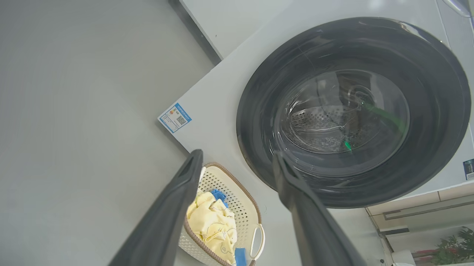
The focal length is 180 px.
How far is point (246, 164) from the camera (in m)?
0.593
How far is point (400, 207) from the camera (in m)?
3.130
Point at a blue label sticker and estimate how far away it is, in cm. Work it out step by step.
Position in the image: (175, 118)
Endpoints: (168, 110), (181, 126)
Apparent span = √((181 - 168)² + (126 - 110)²) = 21 px
Actual span ≈ 6.3 cm
Distance = focal length · actual span / apparent span = 180 · 6.3 / 21 = 54.0 cm
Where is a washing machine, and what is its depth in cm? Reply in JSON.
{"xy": [339, 91], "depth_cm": 44.1}
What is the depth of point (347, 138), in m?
0.501
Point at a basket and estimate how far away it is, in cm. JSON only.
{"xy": [217, 179], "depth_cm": 59.9}
